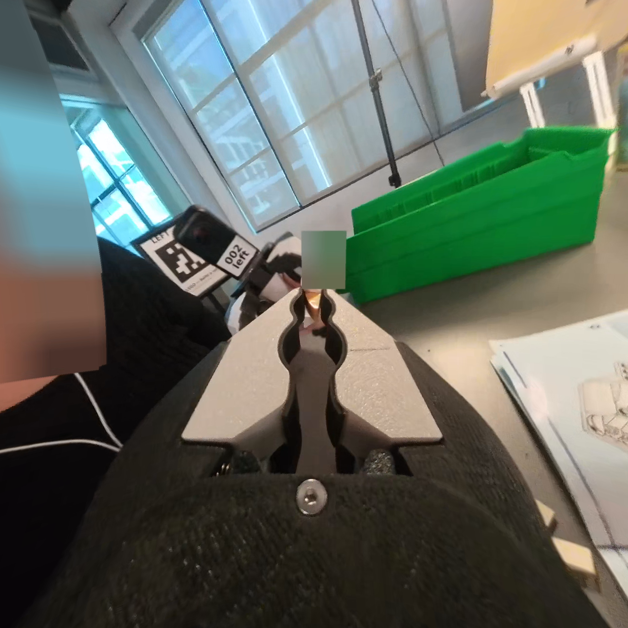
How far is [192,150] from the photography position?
3003 mm

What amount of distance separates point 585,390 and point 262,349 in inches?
6.86

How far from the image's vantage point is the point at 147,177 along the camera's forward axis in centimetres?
286.0

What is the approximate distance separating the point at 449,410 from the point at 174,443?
7.0 cm

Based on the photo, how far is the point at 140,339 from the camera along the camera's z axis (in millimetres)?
299

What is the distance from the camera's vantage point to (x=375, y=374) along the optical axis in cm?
8.2

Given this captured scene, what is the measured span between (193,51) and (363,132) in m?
1.82

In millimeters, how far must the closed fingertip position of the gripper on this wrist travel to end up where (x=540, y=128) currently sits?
415

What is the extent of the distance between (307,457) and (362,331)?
0.529ft

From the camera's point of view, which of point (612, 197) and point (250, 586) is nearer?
point (250, 586)

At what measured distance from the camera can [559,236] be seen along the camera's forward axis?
0.28 metres

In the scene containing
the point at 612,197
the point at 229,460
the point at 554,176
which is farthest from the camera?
the point at 612,197

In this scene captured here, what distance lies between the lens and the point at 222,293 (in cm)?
299.2

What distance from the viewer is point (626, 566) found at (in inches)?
4.03

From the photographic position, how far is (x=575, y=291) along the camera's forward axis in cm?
22.8

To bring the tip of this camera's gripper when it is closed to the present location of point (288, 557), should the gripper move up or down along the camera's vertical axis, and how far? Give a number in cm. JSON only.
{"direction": "down", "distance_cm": 5.3}

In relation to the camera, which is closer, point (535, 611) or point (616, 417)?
point (535, 611)

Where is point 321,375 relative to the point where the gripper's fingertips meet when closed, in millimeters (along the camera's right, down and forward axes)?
(9, 83, 145)

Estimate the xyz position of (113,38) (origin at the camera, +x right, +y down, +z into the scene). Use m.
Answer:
(-1.935, -2.657, 2.540)

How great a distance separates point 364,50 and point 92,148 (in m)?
3.45

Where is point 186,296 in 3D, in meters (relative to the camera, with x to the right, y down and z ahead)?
(-0.194, -0.027, 0.400)

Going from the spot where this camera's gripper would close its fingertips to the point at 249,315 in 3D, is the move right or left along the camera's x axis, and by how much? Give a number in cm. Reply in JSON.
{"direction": "left", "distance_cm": 5.4}

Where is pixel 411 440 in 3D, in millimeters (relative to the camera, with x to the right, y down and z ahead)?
(24, 31, 64)

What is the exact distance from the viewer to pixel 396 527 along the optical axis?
0.05m

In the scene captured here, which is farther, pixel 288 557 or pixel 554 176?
pixel 554 176

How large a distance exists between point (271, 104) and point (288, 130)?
0.27 metres

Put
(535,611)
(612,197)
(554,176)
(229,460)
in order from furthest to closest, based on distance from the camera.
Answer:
(612,197)
(554,176)
(229,460)
(535,611)
